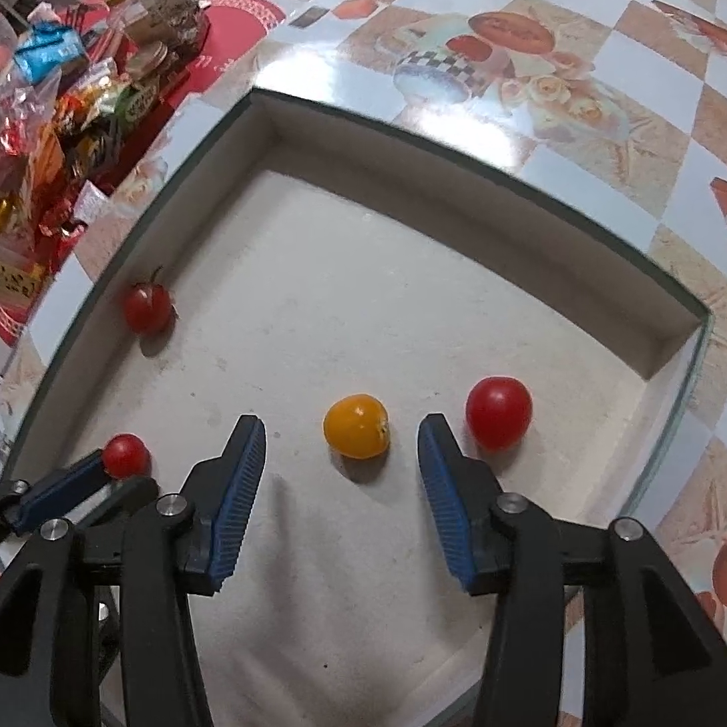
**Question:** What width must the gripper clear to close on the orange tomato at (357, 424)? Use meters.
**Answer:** 0.022 meters

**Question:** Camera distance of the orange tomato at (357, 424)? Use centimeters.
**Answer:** About 12.7 centimeters from the camera.

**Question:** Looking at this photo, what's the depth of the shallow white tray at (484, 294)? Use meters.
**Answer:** I'd say 0.147 meters.

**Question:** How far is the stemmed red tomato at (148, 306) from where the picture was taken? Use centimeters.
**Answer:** 16.5 centimeters, roughly.

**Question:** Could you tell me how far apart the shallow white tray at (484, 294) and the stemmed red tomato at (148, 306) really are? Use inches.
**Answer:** That's roughly 5.5 inches.

